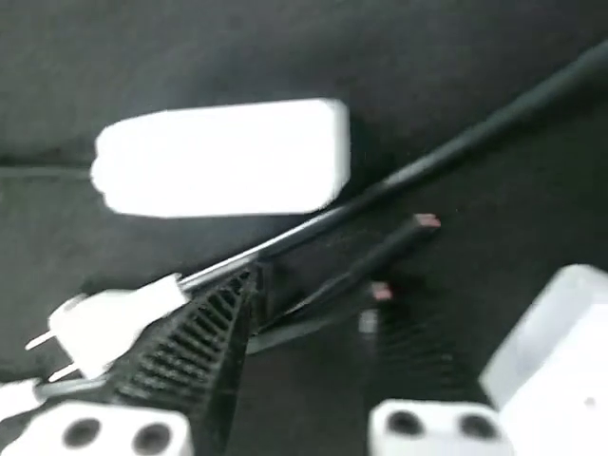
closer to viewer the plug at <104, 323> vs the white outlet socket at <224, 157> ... the white outlet socket
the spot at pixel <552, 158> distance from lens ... 9.8 centimetres
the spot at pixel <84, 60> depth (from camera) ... 10.9 centimetres
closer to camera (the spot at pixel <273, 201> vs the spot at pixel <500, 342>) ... the spot at pixel <273, 201>
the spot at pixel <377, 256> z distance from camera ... 11.4 centimetres
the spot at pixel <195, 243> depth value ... 12.3 centimetres
